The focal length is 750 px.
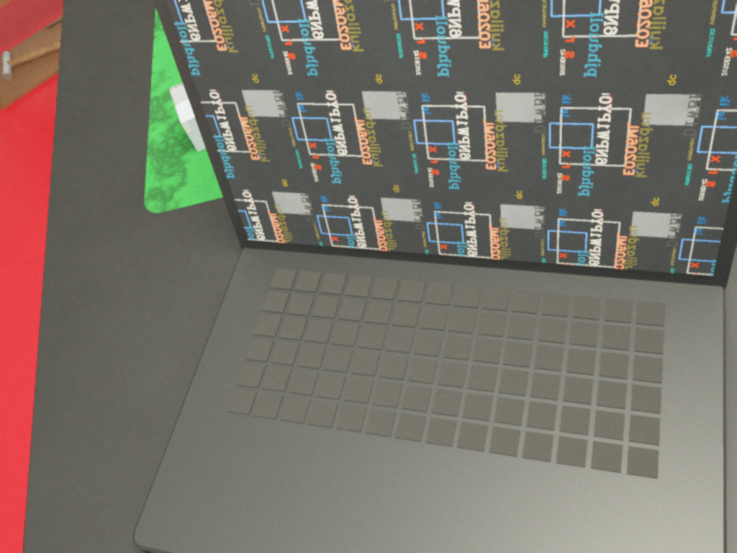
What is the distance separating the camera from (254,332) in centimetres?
51.6

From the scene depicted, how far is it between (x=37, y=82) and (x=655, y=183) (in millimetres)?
2216

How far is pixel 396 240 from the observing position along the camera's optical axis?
0.510m

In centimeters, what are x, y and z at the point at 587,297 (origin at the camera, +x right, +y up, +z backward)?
(13.9, -1.3, -47.5)

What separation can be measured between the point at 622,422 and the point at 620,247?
107 mm

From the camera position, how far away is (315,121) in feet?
1.506

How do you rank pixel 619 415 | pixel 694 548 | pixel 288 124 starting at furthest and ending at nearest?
pixel 288 124
pixel 619 415
pixel 694 548

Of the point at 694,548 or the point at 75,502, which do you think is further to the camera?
the point at 75,502

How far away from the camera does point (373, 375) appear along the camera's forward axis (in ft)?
1.568

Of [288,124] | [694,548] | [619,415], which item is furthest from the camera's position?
[288,124]

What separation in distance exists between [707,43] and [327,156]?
22.4 centimetres

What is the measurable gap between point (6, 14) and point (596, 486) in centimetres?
268.0

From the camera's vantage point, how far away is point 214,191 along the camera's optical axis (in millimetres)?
615

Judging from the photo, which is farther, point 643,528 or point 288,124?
point 288,124

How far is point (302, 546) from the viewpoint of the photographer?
0.430 m

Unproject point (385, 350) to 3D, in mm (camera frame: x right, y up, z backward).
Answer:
(11, -48, -487)

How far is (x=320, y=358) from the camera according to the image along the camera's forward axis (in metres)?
0.493

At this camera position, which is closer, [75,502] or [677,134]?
[677,134]

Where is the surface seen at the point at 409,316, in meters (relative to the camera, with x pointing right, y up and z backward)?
(0.027, -0.026, -0.496)

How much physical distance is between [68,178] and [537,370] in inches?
17.59

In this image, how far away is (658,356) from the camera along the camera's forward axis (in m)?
0.445

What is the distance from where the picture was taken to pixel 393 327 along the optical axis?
495 millimetres

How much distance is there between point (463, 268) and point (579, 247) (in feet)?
0.261
